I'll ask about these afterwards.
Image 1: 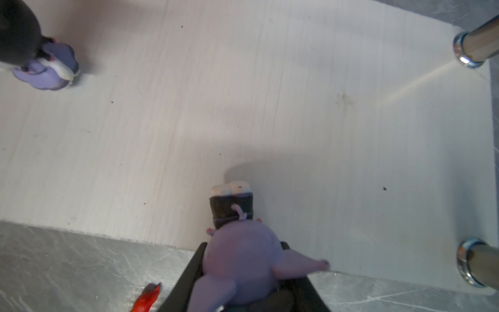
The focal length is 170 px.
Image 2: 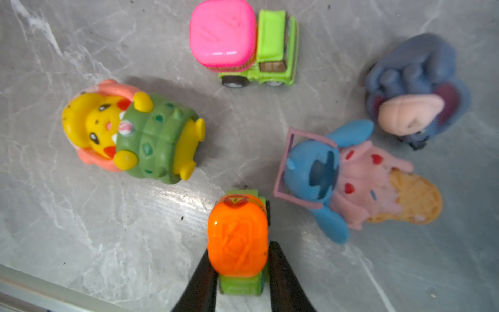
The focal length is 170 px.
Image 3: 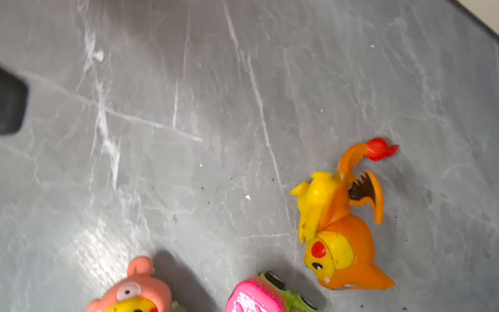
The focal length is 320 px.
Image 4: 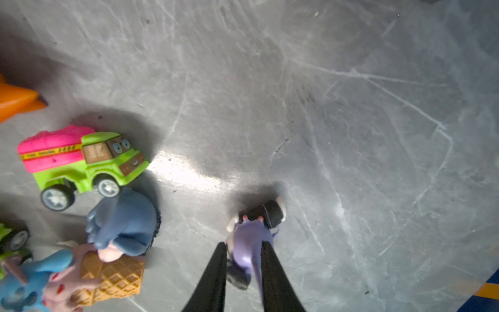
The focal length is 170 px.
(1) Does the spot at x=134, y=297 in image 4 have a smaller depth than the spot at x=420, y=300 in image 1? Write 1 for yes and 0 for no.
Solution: 1
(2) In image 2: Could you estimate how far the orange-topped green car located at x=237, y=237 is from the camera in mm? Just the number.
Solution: 69
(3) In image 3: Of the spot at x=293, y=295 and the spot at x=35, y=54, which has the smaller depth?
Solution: spot at x=293, y=295
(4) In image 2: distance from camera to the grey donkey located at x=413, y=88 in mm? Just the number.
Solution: 75
